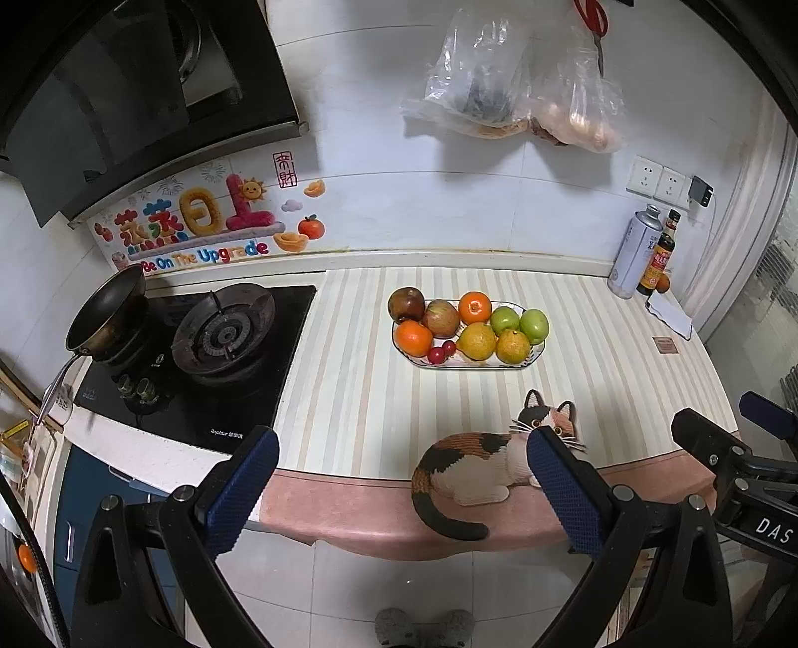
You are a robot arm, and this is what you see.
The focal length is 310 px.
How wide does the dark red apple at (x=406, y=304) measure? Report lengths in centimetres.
Around 6.4 centimetres, I'd say.
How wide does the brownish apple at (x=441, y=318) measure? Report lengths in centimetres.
Around 6.9 centimetres, I'd say.
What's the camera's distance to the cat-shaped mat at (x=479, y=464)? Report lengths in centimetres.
The camera is 41.1 centimetres from the cat-shaped mat at (x=479, y=464).
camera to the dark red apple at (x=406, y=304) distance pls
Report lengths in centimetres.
51.9 centimetres.
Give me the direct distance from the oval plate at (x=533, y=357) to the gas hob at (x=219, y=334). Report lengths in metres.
Close to 0.627 metres.
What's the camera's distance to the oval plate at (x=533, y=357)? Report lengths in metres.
0.506 metres or so.
